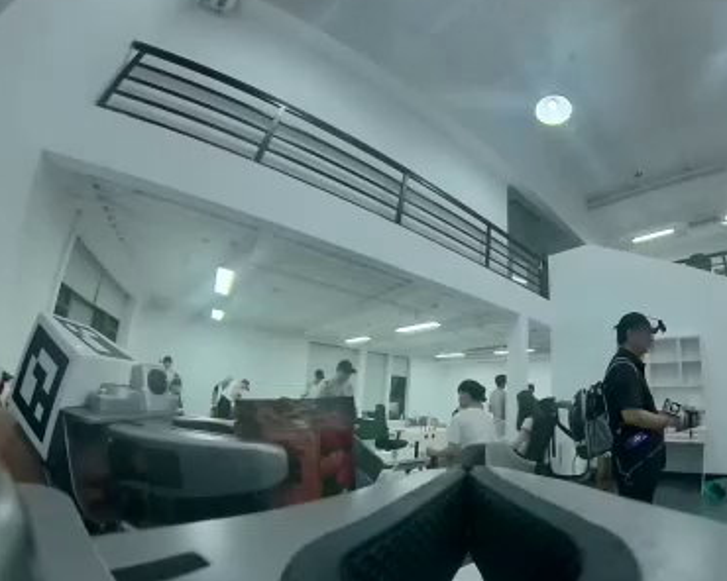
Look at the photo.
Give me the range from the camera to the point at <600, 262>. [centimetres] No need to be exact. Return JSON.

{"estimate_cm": 395}

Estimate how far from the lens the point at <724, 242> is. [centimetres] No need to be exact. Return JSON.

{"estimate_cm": 450}

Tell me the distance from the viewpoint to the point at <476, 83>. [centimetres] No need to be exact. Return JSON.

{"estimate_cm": 435}

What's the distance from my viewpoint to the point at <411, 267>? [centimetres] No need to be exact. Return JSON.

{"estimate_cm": 348}

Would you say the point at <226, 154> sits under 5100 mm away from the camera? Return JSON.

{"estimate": true}

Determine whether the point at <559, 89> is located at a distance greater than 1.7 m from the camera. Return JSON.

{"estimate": true}

